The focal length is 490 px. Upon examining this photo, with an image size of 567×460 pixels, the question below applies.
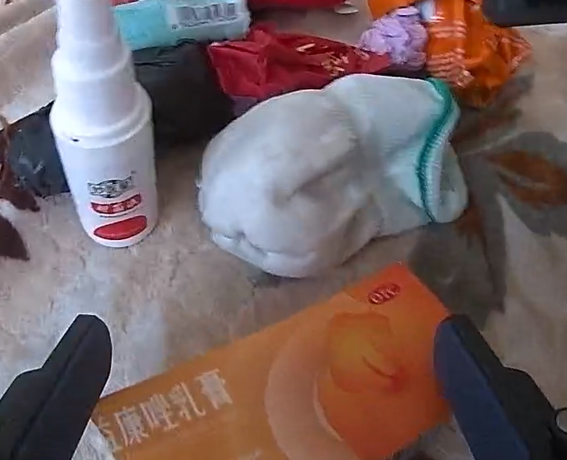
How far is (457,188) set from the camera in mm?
172

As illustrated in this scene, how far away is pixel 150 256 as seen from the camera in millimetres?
166

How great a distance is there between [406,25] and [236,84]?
0.291ft

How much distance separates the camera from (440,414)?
0.368ft

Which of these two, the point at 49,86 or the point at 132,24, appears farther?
the point at 49,86

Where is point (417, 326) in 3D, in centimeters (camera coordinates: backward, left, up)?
(-12.5, -3.5, -2.6)

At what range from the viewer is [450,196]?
0.167 m

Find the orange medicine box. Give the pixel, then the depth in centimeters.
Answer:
(277, 425), 10.7 centimeters

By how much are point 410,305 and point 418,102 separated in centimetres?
7.3

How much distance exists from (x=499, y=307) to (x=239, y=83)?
121 millimetres

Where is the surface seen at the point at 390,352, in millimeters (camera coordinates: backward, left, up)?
(-120, -27, -31)

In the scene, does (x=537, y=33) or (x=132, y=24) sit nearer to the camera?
(x=132, y=24)

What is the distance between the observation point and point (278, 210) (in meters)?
0.131

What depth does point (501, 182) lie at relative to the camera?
0.618 feet

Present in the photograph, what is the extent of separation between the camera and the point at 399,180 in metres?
0.158

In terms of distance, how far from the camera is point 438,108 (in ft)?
0.533

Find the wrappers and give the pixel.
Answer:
[294, 57]

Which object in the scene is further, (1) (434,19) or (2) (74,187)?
(1) (434,19)

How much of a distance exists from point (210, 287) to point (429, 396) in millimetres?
79
